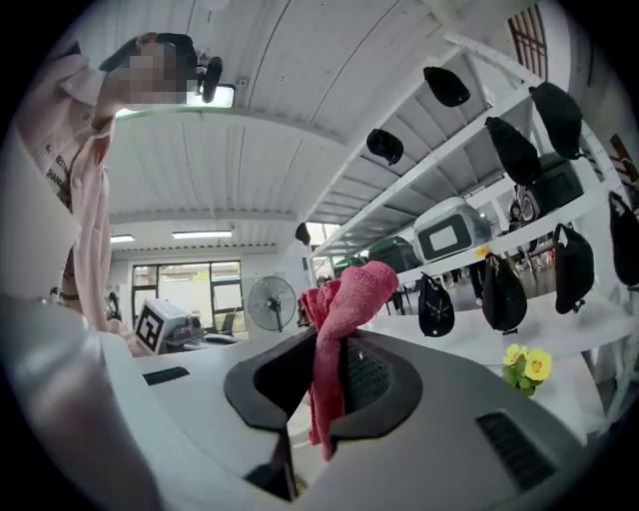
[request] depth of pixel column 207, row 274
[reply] Approximately 368.5cm
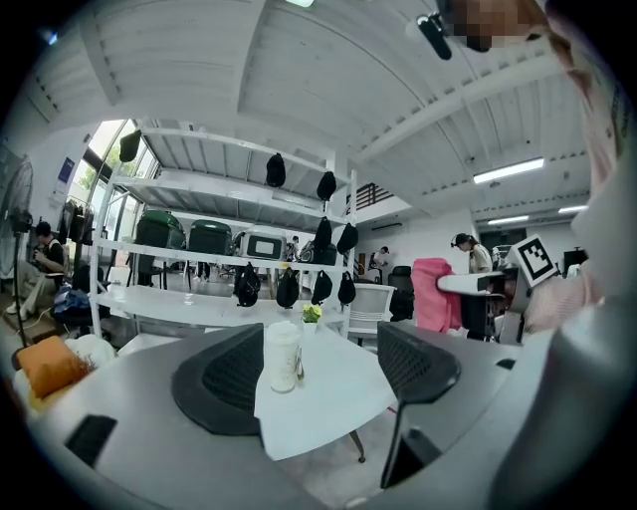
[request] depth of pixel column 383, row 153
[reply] Approximately 213.3cm
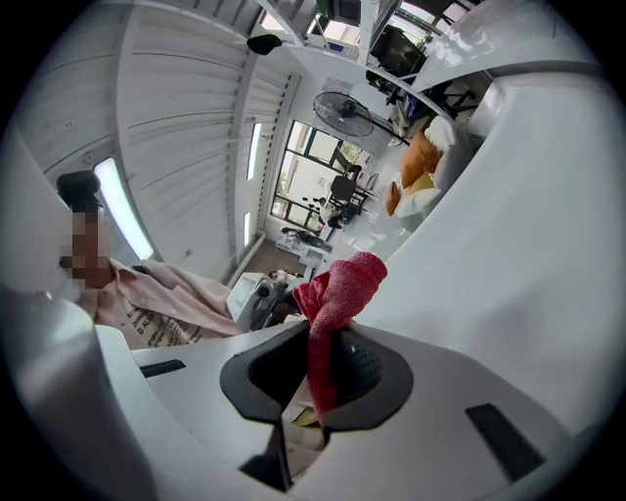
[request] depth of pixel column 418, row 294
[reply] Approximately 20.5cm
